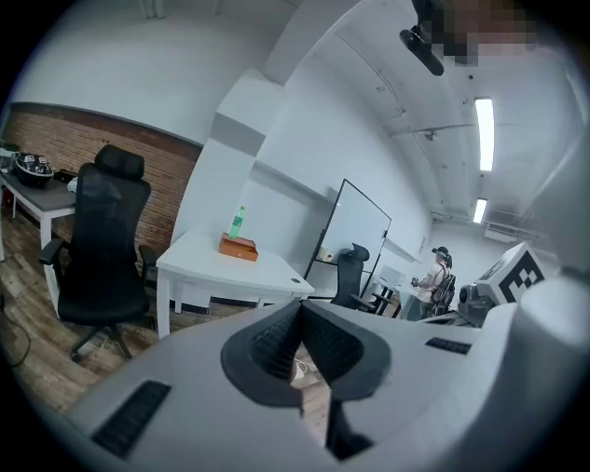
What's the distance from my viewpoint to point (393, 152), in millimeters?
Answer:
Point (393, 152) sits about 1882 millimeters away.
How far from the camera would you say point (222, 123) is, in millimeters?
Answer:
Around 760 millimeters.
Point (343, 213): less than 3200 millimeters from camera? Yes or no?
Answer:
yes
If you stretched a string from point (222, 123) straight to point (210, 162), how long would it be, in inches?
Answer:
~11.7 inches
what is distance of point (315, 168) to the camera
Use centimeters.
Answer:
I'd say 131.2 centimeters.
